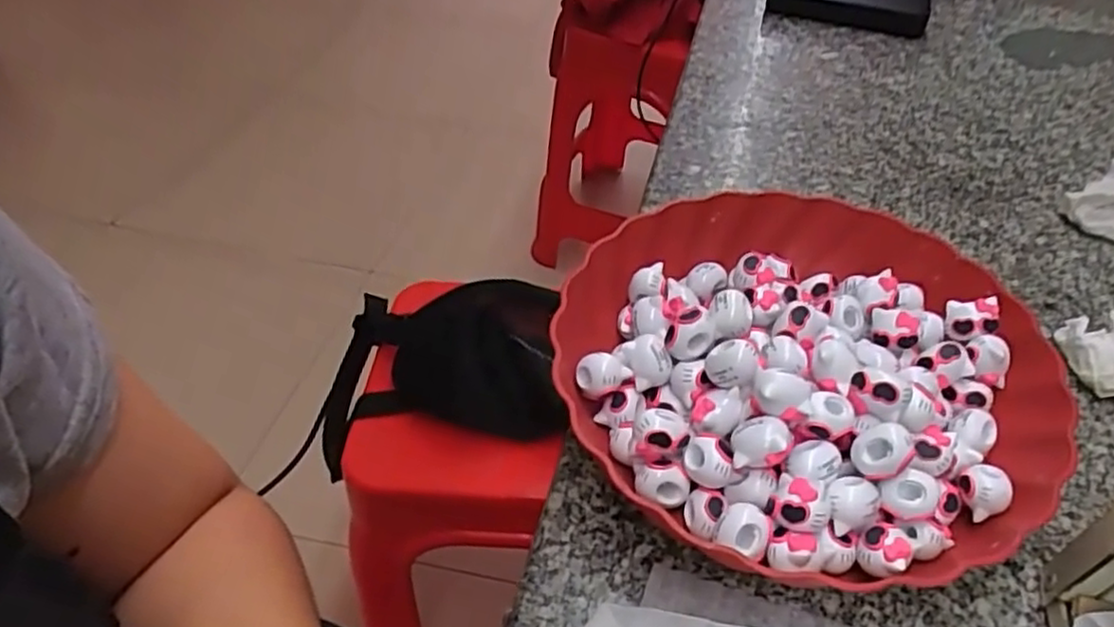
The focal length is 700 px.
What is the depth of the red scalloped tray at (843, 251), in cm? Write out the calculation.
Opposite edges: (555, 383), (1071, 386)
Physical size ~ 26.6 cm
Apparent size = sqrt((1071 - 555)**2 + (386 - 383)**2) = 516 px
Distance from the camera = focal length * physical size / apparent size = 700 * 26.6 / 516 = 36.1 cm
